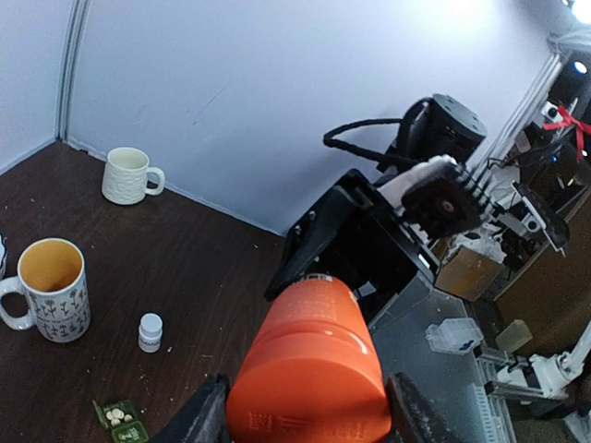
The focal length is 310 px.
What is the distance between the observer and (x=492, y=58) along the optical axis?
20.13 inches

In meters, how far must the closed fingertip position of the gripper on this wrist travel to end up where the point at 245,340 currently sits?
0.409

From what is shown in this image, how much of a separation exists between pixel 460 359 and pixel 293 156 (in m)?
0.625

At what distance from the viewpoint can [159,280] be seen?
0.482 m

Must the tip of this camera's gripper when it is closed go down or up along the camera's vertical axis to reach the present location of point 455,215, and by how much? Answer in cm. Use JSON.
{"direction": "up", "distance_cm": 6.1}

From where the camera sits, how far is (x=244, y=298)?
53.8cm

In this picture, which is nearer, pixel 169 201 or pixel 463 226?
pixel 463 226

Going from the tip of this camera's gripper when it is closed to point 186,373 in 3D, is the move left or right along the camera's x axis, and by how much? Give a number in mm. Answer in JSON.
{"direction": "left", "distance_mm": 165}

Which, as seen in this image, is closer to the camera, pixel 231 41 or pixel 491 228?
pixel 231 41

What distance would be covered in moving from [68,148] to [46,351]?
21.44 inches

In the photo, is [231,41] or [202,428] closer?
[202,428]

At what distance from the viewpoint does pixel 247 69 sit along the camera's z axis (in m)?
0.579

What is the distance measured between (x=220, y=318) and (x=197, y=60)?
0.523m

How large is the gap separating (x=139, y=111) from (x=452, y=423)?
38.12 inches

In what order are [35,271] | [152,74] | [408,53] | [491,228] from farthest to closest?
[491,228]
[152,74]
[408,53]
[35,271]

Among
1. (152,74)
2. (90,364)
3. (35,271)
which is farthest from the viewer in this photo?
(152,74)

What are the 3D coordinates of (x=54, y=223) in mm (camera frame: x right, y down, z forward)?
(-458, -13, 447)

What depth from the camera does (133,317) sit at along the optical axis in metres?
0.409

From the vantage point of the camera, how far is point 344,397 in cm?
8.0

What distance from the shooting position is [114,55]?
0.557 meters

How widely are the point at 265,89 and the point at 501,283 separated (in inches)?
128.63

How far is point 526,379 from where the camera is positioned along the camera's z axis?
0.687 meters

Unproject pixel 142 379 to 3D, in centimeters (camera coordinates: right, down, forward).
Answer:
(-21.6, 19.9, 34.6)

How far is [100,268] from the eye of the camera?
0.438 metres

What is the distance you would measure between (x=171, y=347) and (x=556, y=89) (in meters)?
0.907

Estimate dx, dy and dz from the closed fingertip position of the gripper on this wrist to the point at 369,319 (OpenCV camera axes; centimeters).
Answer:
(4.0, 0.3, 9.4)

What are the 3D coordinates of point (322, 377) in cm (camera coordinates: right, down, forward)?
(0.5, 4.1, 8.0)
